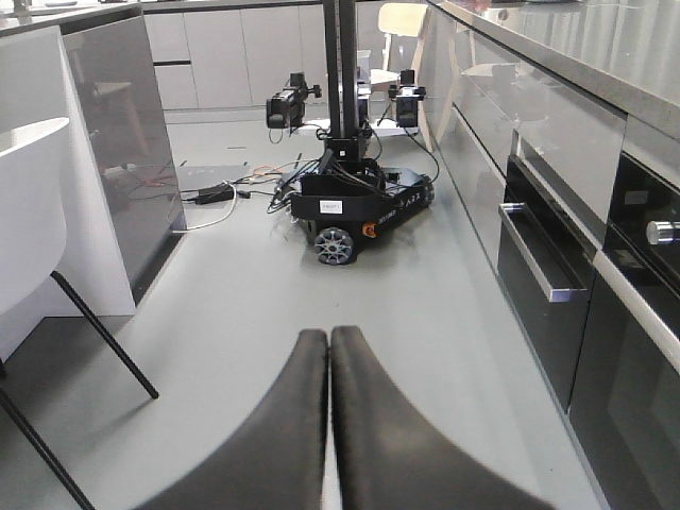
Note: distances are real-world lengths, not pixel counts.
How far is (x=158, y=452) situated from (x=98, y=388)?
32.5 centimetres

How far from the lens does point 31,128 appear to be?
1.15 m

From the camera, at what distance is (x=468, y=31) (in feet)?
6.37

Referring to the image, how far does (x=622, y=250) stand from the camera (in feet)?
2.73

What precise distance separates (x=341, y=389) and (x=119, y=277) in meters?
1.76

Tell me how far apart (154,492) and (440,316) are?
928mm

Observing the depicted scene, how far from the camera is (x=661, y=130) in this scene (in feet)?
2.25

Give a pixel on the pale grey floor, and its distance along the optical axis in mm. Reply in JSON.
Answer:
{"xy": [234, 319], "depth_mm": 1693}

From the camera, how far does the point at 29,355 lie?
160.0 centimetres

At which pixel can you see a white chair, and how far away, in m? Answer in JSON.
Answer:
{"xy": [30, 224], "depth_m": 0.985}

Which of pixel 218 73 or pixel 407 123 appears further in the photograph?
pixel 218 73

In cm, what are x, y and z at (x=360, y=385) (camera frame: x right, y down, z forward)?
(0.6, 2.6, 8.9)

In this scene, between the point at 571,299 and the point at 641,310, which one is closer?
the point at 641,310

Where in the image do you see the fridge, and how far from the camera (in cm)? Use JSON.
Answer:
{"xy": [118, 138], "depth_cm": 170.8}

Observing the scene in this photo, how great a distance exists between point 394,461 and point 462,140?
7.416 ft

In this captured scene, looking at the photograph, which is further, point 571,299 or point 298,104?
point 298,104

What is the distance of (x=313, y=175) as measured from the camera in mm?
2061

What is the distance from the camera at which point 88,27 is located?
1.54 meters

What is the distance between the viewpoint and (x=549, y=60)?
1073 millimetres

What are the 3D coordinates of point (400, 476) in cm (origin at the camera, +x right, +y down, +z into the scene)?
(0.9, 2.9, 6.4)
